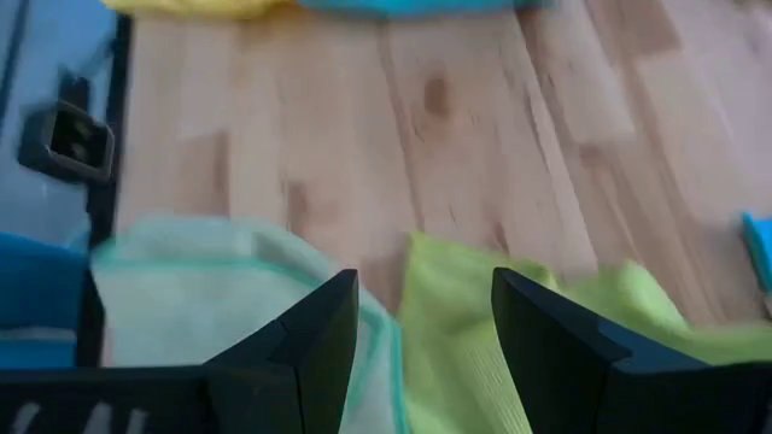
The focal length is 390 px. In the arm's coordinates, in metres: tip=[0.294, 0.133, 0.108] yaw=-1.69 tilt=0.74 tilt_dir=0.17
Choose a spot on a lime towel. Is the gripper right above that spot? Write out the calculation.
Lime towel: at (483, 344)
Going straight down, the gripper lands at: (463, 320)
Error right in the picture: about 0.010 m
Error up in the picture: about -0.012 m
Picture right, in the arm's axes = (cos(yaw), sin(yaw)) = (cos(-1.69), sin(-1.69)) = (-0.119, -0.993)
Picture up, in the arm's axes = (-sin(yaw), cos(yaw)) = (0.993, -0.119)
Move = error right * picture right + error up * picture up = 0.010 * (-0.119, -0.993) + (-0.012) * (0.993, -0.119) = (-0.013, -0.009) m
New position = tip + move = (0.294, 0.133) + (-0.013, -0.009) = (0.281, 0.124) m
Length of the move = sqrt((-0.013)^2 + (-0.009)^2) = 0.016 m
Lined up (within 0.02 m)? 0.016 < 0.02, so yes
